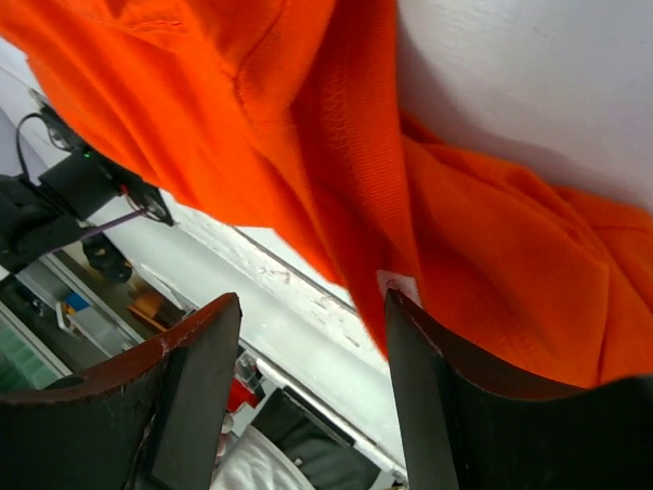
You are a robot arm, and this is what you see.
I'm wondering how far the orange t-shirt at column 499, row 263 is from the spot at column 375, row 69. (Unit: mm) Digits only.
76
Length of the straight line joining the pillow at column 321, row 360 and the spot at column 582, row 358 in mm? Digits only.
not in view
